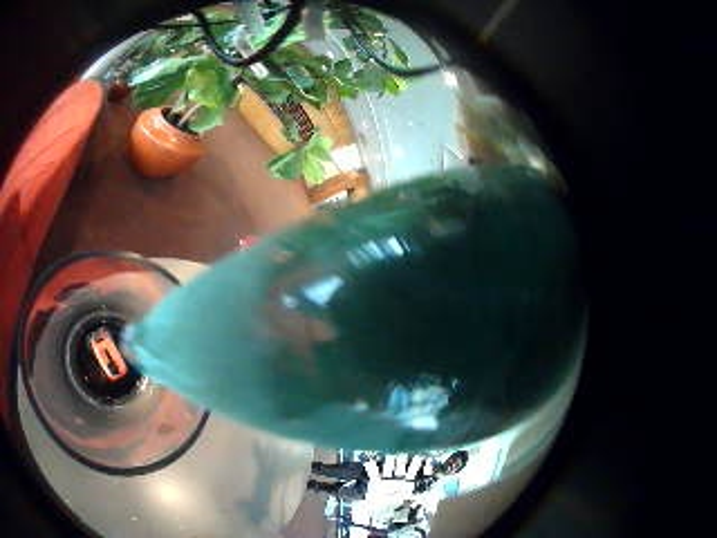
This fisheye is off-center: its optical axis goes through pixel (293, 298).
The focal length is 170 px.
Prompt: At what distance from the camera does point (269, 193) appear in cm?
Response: 289 cm

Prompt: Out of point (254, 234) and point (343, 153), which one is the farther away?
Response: point (343, 153)

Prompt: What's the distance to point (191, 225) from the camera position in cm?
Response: 121 cm

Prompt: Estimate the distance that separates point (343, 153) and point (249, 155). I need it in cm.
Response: 373 cm

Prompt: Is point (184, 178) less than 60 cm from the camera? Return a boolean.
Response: false

